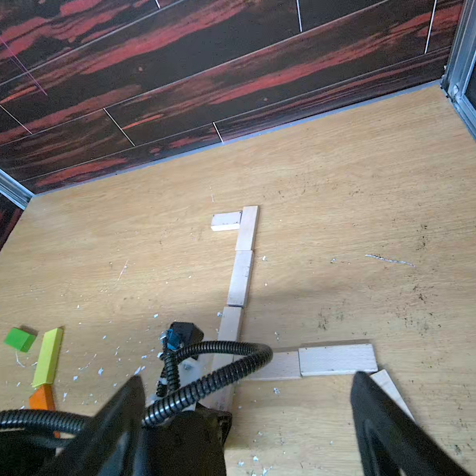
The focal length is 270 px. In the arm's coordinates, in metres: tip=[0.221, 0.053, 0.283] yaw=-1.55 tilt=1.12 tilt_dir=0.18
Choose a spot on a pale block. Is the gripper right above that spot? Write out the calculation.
Pale block: pixel (352, 357)
Where the gripper would land: (317, 427)
Error right in the picture: about 0.052 m
Error up in the picture: about 0.064 m
Picture right, in the arm's axes = (cos(yaw), sin(yaw)) = (cos(-1.55), sin(-1.55)) = (0.021, -1.000)
Picture up, in the arm's axes = (-sin(yaw), cos(yaw)) = (1.000, 0.021)
Move = error right * picture right + error up * picture up = 0.052 * (0.021, -1.000) + 0.064 * (1.000, 0.021) = (0.065, -0.051) m
Target = tip + move = (0.221, 0.053) + (0.065, -0.051) = (0.286, 0.002) m
Length of the move = sqrt(0.065^2 + (-0.051)^2) = 0.083 m
Lined up (within 0.02 m)? 0.083 >= 0.02, so no
